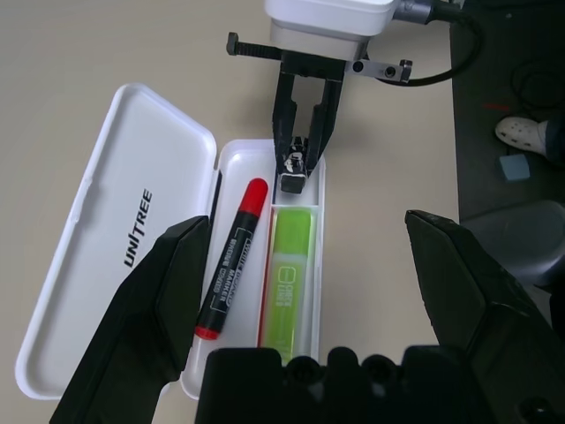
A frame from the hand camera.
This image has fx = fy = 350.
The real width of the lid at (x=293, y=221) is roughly 1.0 inches.
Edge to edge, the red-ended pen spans 0.7 inches.
